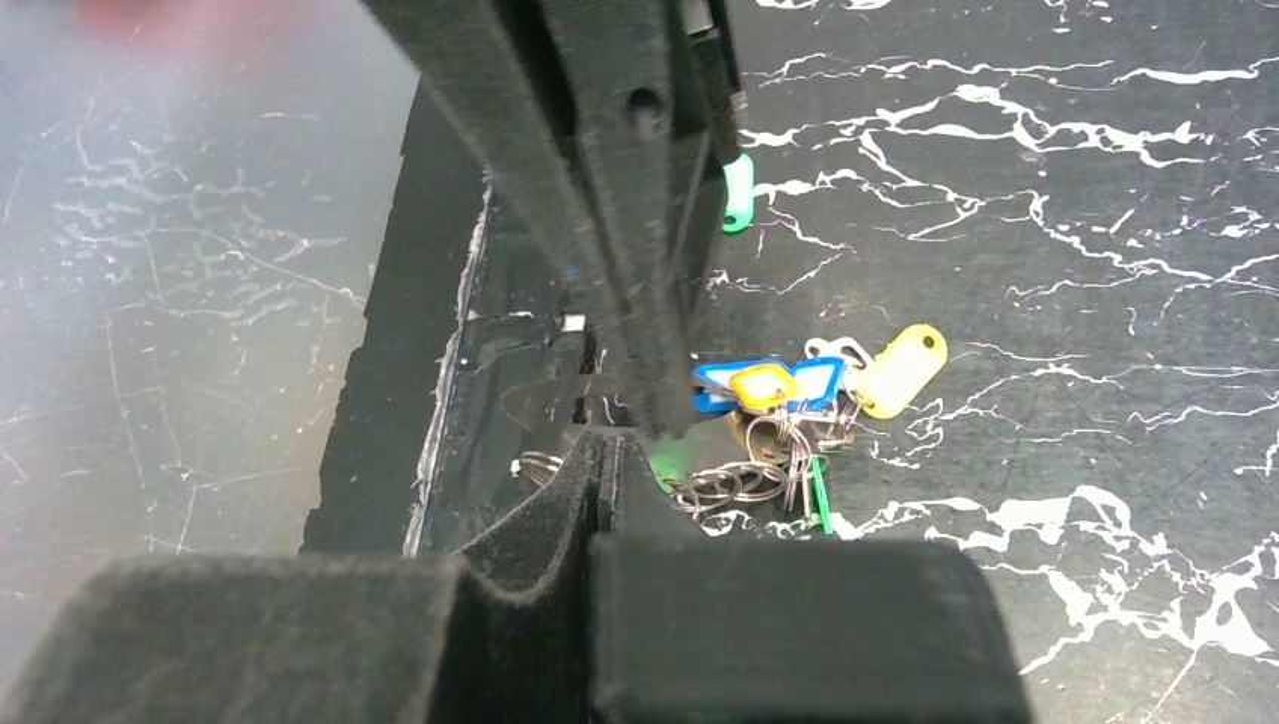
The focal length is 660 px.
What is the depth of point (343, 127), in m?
0.395
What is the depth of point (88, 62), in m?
0.461
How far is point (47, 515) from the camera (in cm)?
31.7
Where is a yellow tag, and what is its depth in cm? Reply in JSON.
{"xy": [908, 365], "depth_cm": 28.3}
